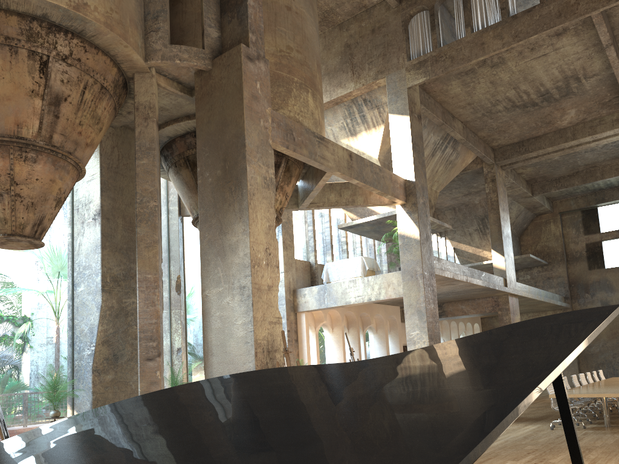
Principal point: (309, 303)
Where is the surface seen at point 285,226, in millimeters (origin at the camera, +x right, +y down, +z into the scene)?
(-765, -2406, 16606)

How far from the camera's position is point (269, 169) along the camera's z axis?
8.19 meters

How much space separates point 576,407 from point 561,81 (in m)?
9.80

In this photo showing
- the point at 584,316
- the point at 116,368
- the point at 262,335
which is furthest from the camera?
the point at 116,368

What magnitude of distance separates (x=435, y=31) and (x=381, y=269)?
9.63 meters

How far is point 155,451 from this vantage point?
2.70 feet

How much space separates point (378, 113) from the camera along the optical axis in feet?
50.8

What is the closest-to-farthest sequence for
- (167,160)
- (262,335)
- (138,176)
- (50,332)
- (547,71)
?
(262,335)
(138,176)
(167,160)
(547,71)
(50,332)

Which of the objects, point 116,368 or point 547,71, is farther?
point 547,71

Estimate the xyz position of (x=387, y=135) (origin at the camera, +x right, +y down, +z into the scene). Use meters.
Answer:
(2.33, -5.05, 15.93)

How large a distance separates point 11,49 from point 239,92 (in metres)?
3.04

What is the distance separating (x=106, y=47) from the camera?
304 inches

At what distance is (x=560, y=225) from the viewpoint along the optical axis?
2692cm

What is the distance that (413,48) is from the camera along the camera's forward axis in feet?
47.3

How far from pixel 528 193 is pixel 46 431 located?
83.3ft

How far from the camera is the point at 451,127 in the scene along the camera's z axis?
16.8m

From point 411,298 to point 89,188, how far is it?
7.92m

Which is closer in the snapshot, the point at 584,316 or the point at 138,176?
the point at 584,316

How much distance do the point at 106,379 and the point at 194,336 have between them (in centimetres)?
4463

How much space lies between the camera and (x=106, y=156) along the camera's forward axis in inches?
393

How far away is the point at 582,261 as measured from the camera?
2649 centimetres

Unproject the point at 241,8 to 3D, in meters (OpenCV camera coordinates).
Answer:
(-1.07, -4.63, 8.33)

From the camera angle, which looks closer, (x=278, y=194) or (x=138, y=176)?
(x=138, y=176)
